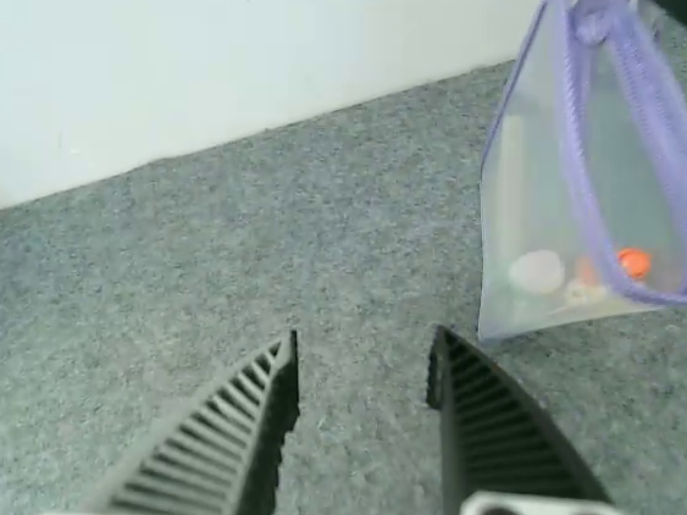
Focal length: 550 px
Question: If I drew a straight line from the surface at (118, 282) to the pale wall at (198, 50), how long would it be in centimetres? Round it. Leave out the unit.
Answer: 20

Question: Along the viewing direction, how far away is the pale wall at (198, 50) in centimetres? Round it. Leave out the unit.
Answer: 45

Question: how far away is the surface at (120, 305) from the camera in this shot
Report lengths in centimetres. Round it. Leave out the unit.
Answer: 44

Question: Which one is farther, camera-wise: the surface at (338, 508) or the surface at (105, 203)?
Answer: surface at (105, 203)

